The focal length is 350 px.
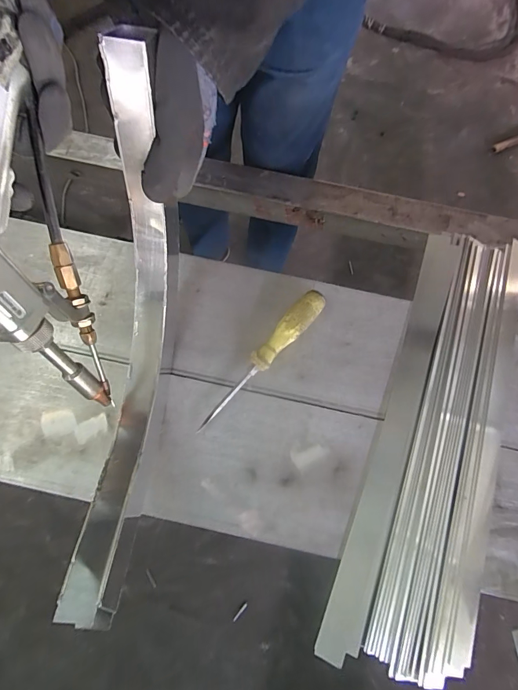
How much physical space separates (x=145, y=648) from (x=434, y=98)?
1.977 m

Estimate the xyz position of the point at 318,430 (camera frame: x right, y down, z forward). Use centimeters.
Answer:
(6.7, 9.6, 39.3)

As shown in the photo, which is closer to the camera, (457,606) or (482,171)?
(457,606)

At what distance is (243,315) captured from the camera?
0.427 metres

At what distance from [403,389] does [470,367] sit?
3.22 inches

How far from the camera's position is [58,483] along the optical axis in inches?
14.72

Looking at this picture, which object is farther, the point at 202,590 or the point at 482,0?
the point at 482,0

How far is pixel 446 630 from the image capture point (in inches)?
13.37

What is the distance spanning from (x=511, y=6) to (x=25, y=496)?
2.433 metres

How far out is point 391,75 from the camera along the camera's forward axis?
1.318 m

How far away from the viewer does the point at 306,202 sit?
59.5 centimetres

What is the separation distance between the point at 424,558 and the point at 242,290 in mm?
351

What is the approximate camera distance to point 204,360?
41.0cm

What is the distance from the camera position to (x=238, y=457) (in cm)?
38.4

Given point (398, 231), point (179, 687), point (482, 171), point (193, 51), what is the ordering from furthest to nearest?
1. point (482, 171)
2. point (179, 687)
3. point (398, 231)
4. point (193, 51)

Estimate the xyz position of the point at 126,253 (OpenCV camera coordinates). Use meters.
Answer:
(-0.167, -0.116, 0.439)

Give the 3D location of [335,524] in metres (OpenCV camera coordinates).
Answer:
(0.081, 0.191, 0.372)

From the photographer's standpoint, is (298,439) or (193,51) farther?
(298,439)

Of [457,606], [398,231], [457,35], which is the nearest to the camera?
[457,606]

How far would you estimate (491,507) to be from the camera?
373mm

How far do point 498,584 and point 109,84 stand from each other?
22.28 inches

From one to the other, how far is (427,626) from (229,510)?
22.1 centimetres

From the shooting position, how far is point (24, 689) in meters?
0.879
